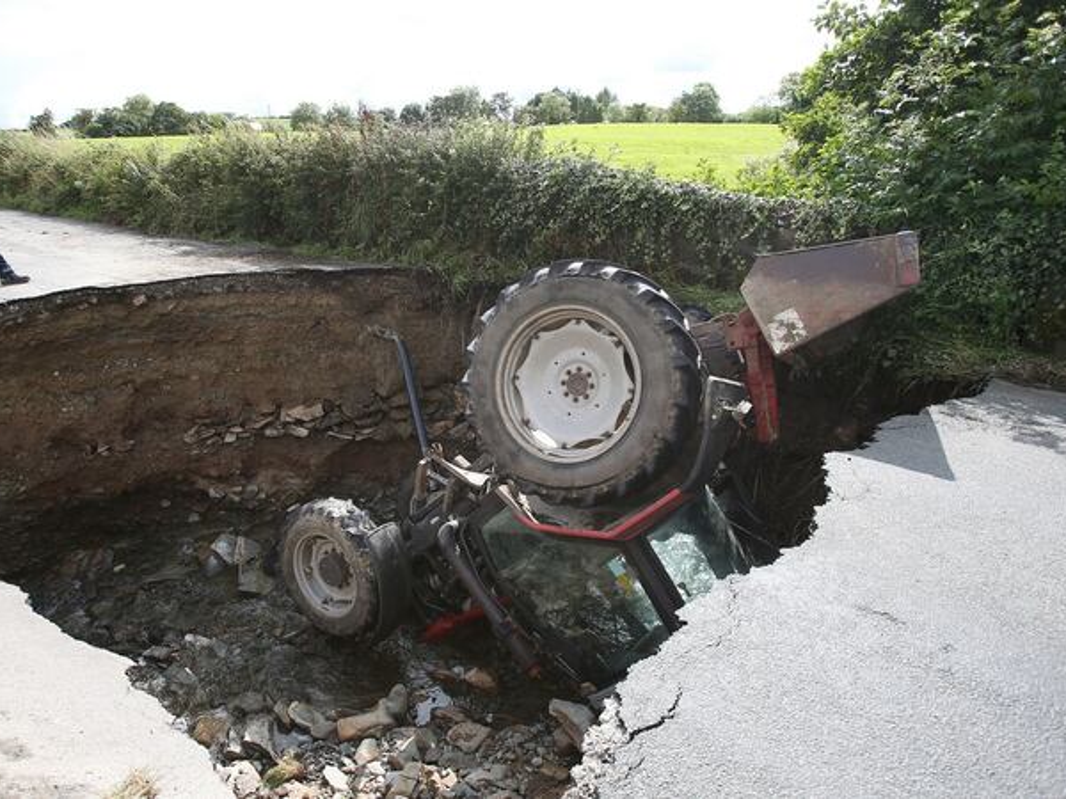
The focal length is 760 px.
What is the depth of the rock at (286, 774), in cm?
470.3
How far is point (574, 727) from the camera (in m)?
4.160
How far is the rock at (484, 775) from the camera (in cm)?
452.0
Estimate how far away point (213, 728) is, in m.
5.164
